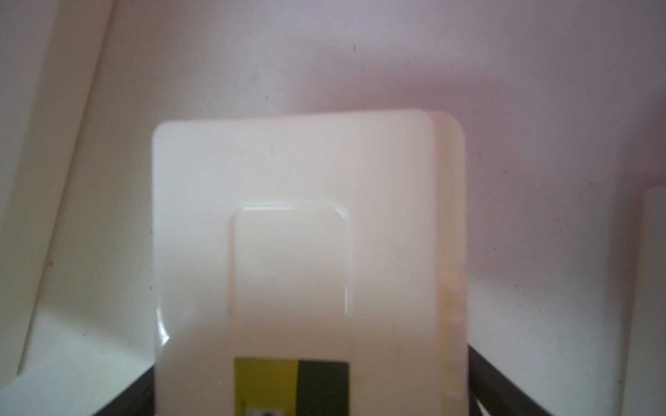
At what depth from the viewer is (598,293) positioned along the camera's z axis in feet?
0.471

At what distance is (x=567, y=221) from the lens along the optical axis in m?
0.144

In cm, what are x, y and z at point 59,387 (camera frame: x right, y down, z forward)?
(-18.5, 11.7, 16.3)

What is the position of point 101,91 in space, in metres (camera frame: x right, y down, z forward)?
(-0.155, -0.076, 0.162)

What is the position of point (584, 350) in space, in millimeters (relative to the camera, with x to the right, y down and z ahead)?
(161, 82, 144)

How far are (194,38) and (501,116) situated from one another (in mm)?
205

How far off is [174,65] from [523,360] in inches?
11.39

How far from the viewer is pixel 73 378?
0.162m

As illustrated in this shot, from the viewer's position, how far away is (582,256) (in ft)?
0.473

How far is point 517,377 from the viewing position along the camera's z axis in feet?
0.482

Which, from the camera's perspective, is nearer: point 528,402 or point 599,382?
point 528,402

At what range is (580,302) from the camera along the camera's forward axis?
144 millimetres

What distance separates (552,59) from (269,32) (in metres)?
0.179

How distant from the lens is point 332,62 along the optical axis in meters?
0.149

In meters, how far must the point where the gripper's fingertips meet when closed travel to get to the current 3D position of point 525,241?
0.139

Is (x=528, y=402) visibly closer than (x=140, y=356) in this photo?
Yes

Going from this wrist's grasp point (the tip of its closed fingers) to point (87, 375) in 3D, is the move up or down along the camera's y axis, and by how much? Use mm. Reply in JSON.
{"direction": "down", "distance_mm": 58}

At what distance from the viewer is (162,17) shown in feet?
0.521

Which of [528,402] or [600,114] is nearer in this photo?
[528,402]

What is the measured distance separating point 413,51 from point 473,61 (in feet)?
0.125

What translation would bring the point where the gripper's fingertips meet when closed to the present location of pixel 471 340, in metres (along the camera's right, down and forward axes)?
(0.094, 0.029, 0.054)

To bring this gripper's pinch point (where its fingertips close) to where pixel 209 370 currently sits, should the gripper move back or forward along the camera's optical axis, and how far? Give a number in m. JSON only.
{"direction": "back", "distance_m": 0.036}

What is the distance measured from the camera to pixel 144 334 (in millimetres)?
160

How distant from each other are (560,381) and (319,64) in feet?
0.785

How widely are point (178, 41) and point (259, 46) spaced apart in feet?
0.186
